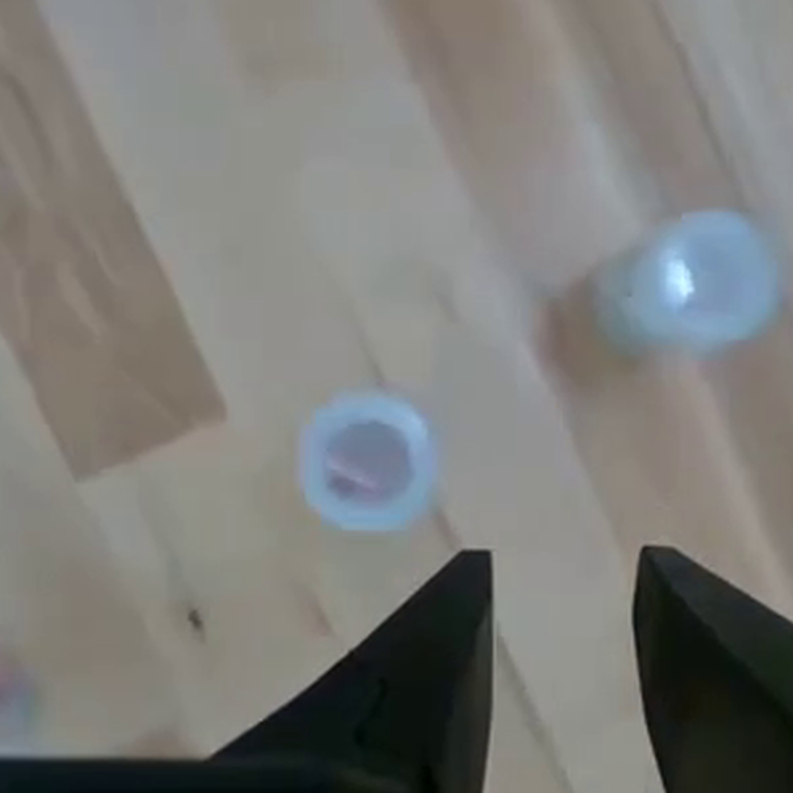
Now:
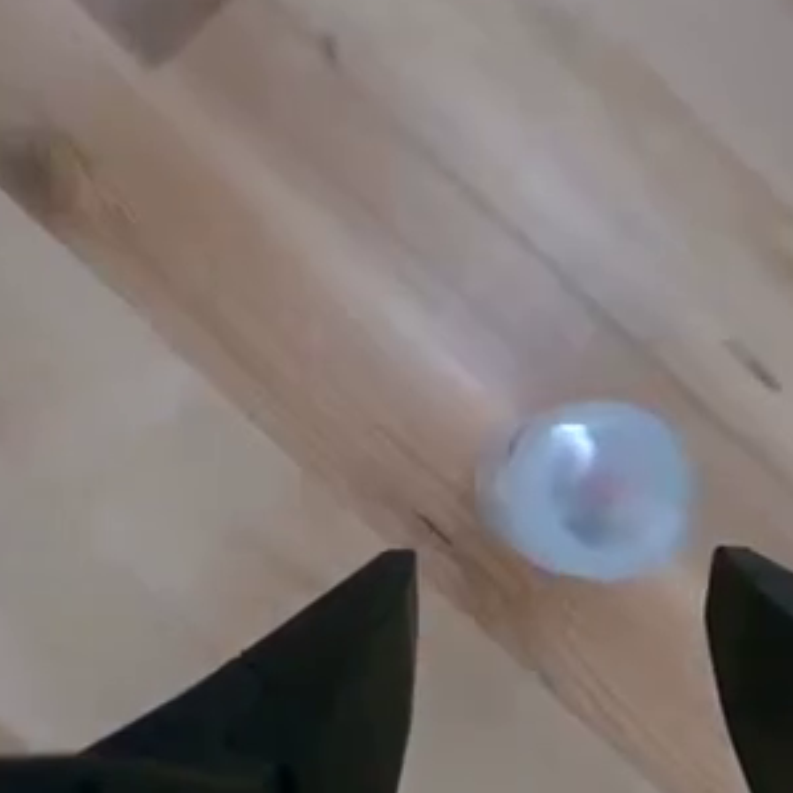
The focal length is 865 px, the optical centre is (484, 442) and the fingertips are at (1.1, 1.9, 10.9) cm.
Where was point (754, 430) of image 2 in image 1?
out of view
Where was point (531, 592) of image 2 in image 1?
[600, 381]
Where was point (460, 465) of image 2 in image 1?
[588, 264]
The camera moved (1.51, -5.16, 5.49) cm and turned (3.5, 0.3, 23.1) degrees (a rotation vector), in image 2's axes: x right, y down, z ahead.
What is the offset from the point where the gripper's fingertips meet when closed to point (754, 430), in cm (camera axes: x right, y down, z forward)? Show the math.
In image 1: out of view, so can't triangulate
Depth ≈ 21.9 cm
Right of the camera = (x − centre x) × depth / focal length = (754 − 484) × 21.9 / 865 = 6.8 cm
Down from the camera = (y − centre y) × depth / focal length = (430 − 442) × 21.9 / 865 = -0.3 cm
From the fingertips = (right, down, depth) − fingertips = (6.8, -0.3, 21.9) − (1.1, 1.9, 10.9) = (5.7, -2.2, 11.0) cm
If I closed now, would that point be between the fingertips? no
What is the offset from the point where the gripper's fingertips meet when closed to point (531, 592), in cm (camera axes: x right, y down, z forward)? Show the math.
In image 1: (600, 381)
Lens distortion: small
Corrected for the turn = (600, 381) rotated by (-3.5, -0.3, -23.1) degrees = (572, 393)
Parallax in y = 393 − 592 = -199 px
Pixels from centre = 393 − 442 = -49 px
Depth = (focal length × move down − pixels from centre × move ahead) / parallax = (865 × (-5.16) − (-49) × 5.49) / (-199) = (-4463.4 − (-269.01)) / (-199) = -4194.39 / (-199) = 21.1 cm
Right of the camera = (x − centre x) × depth / focal length = (531 − 484) × 21.1 / 865 = 1.1 cm
Down from the camera = (y − centre y) × depth / focal length = (592 − 442) × 21.1 / 865 = 3.7 cm
From the fingertips = (right, down, depth) − fingertips = (1.1, 3.7, 21.1) − (1.1, 1.9, 10.9) = (0.0, 1.8, 10.2) cm
If I closed now, would that point be between the fingertips? no
